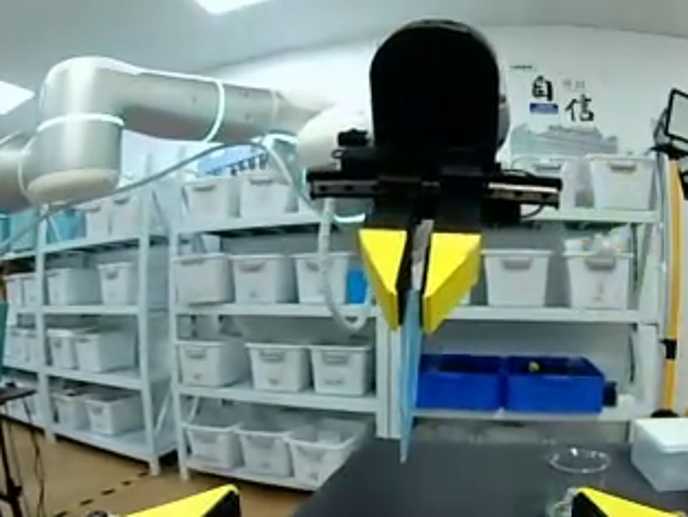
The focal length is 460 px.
**Question:** So which is further, the white box at x=675, y=452 or the spot at x=631, y=192? Reply in plain English.
**Answer:** The spot at x=631, y=192, I'd say.

**Question:** So which is further, the spot at x=275, y=5 or the spot at x=642, y=355? Reply in plain English.
**Answer:** The spot at x=275, y=5, I'd say.

**Question:** So which is further, the spot at x=581, y=467 or the spot at x=187, y=45? Reply in plain English.
**Answer:** The spot at x=187, y=45, I'd say.

**Question:** So which is further, the spot at x=117, y=348 or the spot at x=684, y=130? Reply in plain English.
**Answer:** The spot at x=117, y=348, I'd say.

**Question:** Measure the white box at x=675, y=452 to the spot at x=642, y=355, straight line. Reply in plain English.
**Answer:** Roughly 1.84 m.

**Question:** What's the distance between the spot at x=631, y=192 and the spot at x=581, y=467? Reply in plain English.
**Answer:** The distance is about 1.65 m.

